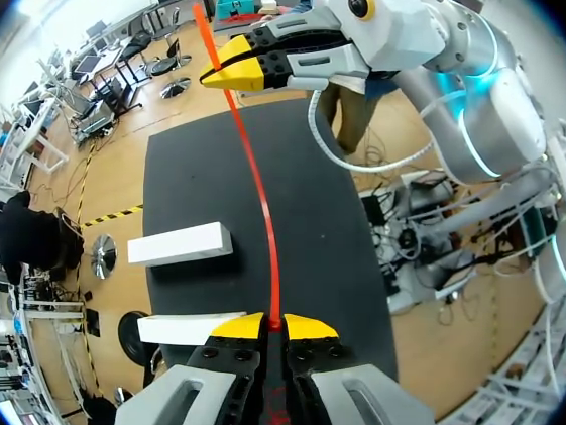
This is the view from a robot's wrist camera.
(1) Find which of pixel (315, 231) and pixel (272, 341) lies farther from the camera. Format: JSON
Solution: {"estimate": "pixel (315, 231)"}
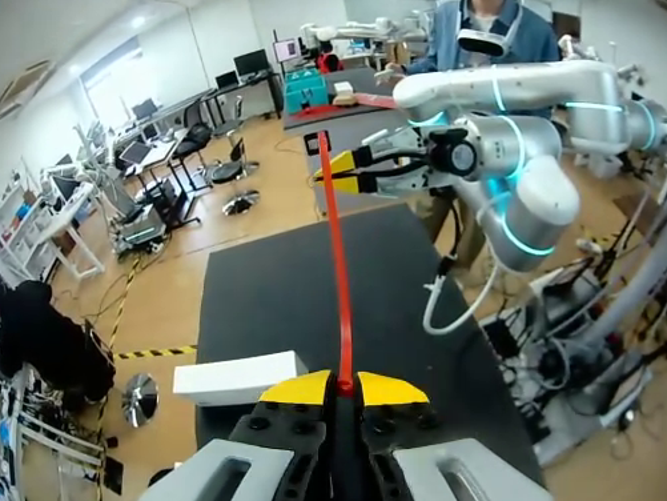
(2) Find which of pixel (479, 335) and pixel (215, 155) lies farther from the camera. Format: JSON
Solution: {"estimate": "pixel (215, 155)"}
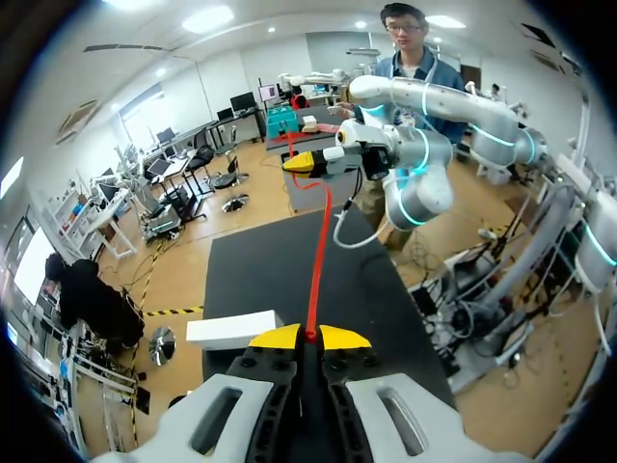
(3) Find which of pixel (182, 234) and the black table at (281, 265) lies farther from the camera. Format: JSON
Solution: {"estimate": "pixel (182, 234)"}
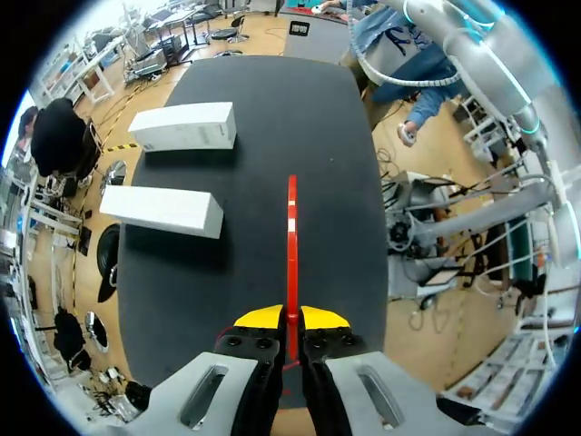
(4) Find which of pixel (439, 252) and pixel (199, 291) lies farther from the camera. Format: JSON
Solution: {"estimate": "pixel (439, 252)"}
